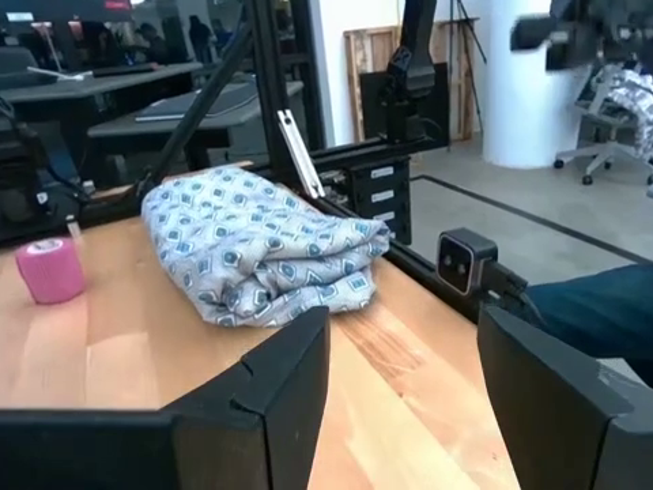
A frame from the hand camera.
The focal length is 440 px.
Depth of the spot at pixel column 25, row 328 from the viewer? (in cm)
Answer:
That's 41.9 cm.
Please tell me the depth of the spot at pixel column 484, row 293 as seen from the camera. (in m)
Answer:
Maybe 0.359 m.
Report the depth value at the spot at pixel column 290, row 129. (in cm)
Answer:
67.6 cm or so.
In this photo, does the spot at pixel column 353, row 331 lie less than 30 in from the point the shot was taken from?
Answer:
Yes
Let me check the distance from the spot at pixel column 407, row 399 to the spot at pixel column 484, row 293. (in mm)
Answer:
That's roughly 125 mm.
